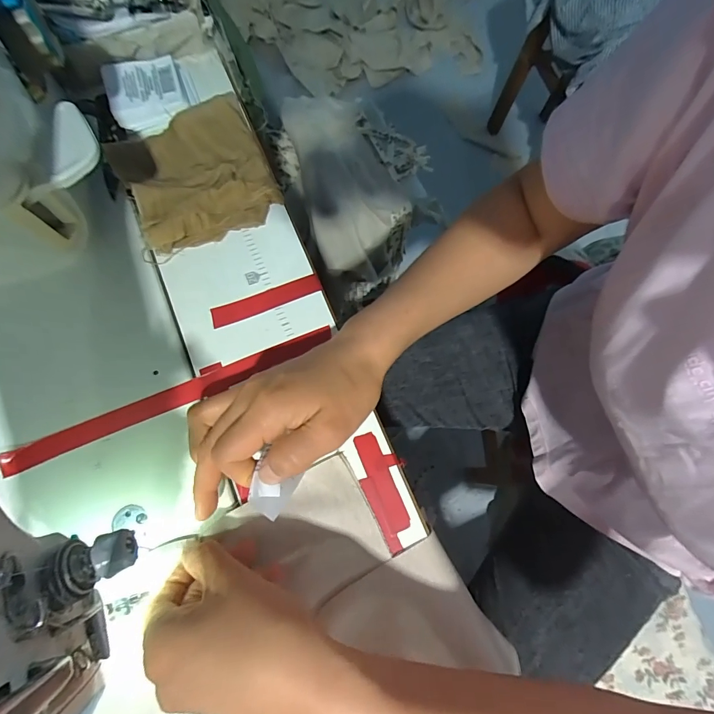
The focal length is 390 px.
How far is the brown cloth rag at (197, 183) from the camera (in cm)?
33.7
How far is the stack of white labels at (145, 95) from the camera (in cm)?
35.0
